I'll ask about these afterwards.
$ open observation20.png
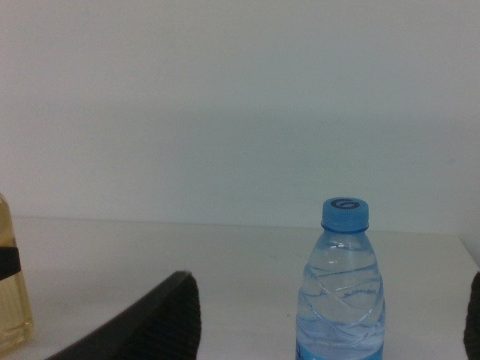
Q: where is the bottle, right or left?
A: right
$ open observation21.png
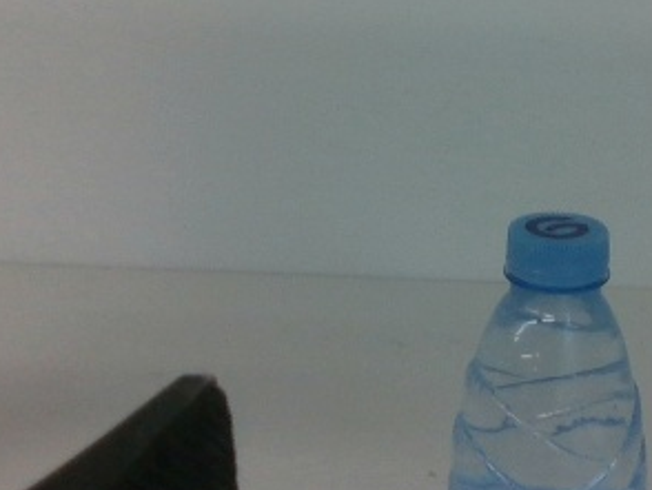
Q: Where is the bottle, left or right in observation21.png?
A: right
